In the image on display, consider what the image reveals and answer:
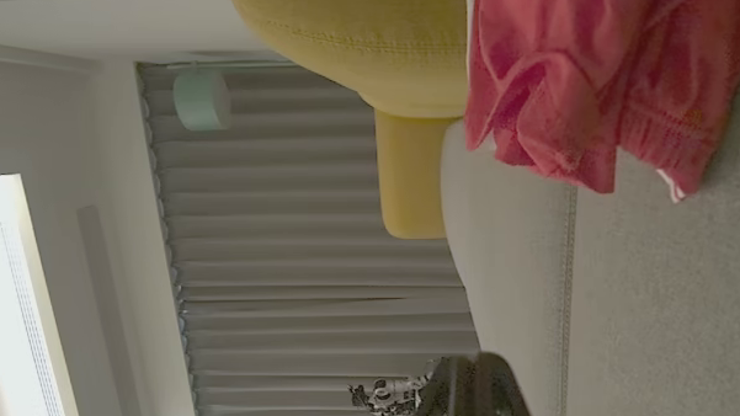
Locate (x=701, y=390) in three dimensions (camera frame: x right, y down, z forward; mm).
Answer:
(127, 68, 210)

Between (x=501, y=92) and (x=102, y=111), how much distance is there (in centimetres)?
394.0

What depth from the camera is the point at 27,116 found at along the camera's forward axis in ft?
10.823

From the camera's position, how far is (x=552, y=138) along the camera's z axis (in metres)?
0.188

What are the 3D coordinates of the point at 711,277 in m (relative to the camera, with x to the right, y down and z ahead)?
(0.125, 0.024, 0.208)

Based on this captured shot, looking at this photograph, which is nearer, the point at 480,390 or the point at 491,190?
the point at 480,390

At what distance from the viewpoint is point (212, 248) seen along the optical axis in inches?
158.97

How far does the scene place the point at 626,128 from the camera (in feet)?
0.664

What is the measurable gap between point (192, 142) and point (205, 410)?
1748mm

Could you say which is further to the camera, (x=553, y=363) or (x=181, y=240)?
(x=181, y=240)

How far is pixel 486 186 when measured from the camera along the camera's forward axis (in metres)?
1.056

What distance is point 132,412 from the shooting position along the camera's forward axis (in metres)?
3.842

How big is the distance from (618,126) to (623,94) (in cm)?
1.1

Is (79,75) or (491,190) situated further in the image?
(79,75)

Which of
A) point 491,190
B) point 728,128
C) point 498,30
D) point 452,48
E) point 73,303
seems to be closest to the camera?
point 728,128

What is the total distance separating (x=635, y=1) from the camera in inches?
6.84

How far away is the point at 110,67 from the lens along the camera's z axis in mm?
3816

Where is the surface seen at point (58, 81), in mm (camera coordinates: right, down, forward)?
(-1582, -622, 3560)

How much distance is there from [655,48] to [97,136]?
3.994m

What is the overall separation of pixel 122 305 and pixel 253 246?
0.845 m

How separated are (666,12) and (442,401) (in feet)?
0.503

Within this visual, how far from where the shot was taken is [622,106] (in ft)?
0.665

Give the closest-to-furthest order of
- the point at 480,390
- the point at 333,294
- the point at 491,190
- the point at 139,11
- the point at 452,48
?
the point at 480,390
the point at 452,48
the point at 491,190
the point at 139,11
the point at 333,294
